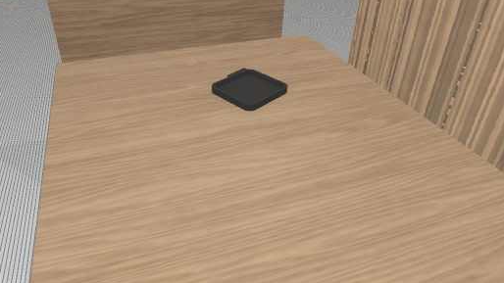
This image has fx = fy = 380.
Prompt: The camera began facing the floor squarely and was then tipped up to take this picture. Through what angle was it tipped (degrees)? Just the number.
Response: 53

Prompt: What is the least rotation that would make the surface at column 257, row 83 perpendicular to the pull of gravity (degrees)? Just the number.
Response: 1

